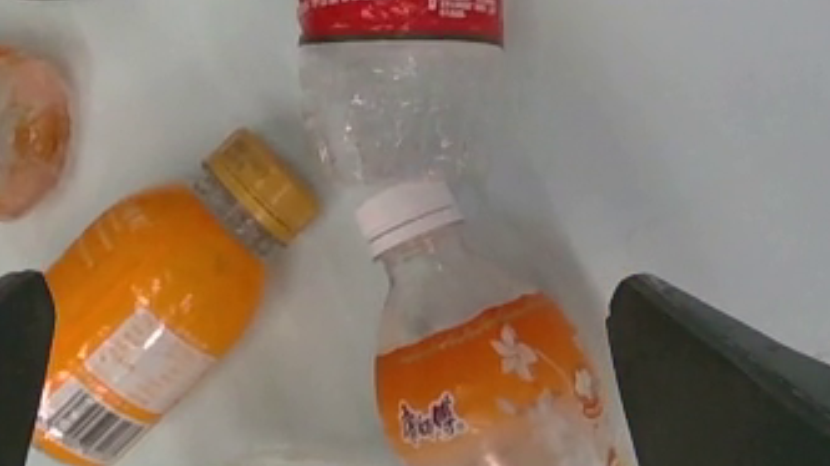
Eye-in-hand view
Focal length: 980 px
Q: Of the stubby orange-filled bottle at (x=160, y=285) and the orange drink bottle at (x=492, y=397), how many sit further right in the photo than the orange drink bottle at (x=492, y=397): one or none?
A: none
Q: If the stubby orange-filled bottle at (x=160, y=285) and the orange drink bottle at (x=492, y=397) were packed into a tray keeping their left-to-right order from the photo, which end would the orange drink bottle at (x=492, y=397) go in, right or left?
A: right
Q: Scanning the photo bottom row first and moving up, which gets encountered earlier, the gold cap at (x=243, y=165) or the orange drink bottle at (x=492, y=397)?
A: the orange drink bottle
